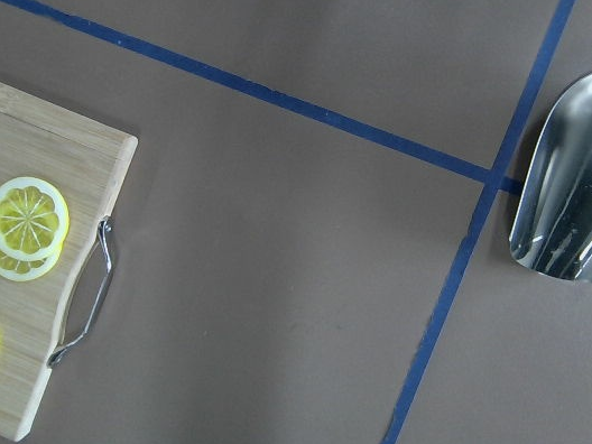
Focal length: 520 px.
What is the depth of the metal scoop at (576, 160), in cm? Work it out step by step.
Physical size ~ 13.4 cm
Edge pixels: (576, 81), (576, 279)
Size in pixels = 279 - 81 = 198 px
Depth = focal length * physical size / size in pixels = 520 * 13.4 / 198 = 35.2 cm
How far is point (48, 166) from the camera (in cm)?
37.5
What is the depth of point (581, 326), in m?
0.364
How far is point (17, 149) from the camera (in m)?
0.377
